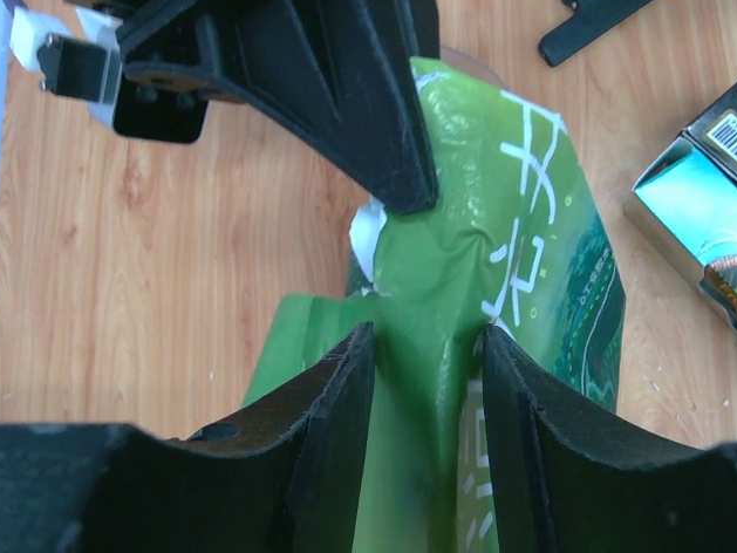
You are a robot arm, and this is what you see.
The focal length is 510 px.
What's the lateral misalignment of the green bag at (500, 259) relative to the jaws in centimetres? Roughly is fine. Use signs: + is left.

-2

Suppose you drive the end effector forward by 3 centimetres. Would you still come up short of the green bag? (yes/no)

no

